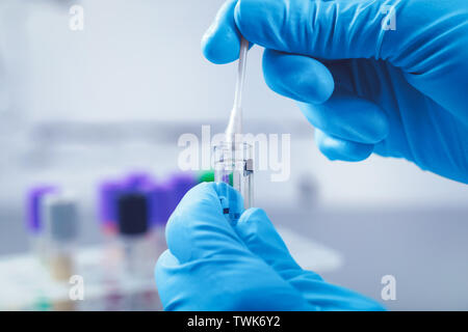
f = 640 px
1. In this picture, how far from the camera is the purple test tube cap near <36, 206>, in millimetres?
379
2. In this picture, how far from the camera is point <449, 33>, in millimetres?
220
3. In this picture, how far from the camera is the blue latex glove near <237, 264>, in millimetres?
196
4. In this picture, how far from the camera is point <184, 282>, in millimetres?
200
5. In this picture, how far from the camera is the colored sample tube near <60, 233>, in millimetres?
356
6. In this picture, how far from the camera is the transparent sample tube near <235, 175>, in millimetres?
228
